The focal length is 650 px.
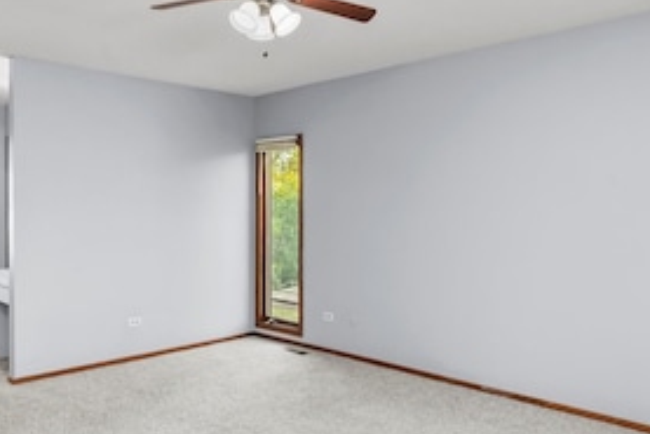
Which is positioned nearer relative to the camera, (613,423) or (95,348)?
(613,423)

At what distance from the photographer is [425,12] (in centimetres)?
390

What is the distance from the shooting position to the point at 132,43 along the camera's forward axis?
4.58m

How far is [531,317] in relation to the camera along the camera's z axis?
449 cm

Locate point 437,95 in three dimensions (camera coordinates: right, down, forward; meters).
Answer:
(0.88, -0.96, 5.06)

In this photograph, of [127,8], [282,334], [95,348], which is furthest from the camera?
[282,334]

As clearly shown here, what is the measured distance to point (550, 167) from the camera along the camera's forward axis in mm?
4383

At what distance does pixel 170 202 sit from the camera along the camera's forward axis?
235 inches

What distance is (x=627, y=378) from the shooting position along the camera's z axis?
13.1 feet

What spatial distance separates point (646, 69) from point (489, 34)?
1024 mm

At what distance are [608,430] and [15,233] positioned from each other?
436cm

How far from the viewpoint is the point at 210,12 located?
12.7 feet

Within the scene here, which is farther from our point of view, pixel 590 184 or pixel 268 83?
pixel 268 83

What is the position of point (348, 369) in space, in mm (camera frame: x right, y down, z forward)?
(195, 1257, 5399)

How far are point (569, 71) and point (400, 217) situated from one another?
1.76 m

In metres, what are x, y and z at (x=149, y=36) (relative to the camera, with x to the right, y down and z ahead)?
(-1.20, -1.23, 4.40)

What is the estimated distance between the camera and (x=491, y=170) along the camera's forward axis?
186 inches

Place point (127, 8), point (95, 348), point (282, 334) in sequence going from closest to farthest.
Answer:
point (127, 8) < point (95, 348) < point (282, 334)

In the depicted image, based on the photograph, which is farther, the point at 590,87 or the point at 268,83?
the point at 268,83

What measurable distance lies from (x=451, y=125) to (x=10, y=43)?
3261mm

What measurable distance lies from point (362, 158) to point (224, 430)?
2.64 meters

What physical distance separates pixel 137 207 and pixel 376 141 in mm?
2171

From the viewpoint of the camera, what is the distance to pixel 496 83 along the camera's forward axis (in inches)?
184
